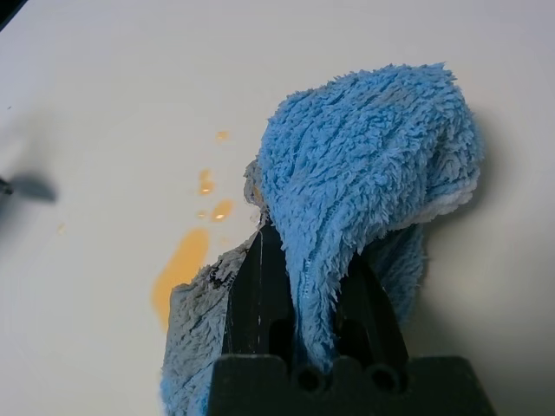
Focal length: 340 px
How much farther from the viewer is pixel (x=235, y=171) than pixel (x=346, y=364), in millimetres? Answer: 124
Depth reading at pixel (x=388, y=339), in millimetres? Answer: 74
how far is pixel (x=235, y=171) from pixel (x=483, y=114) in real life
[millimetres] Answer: 118
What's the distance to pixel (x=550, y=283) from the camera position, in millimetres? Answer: 106
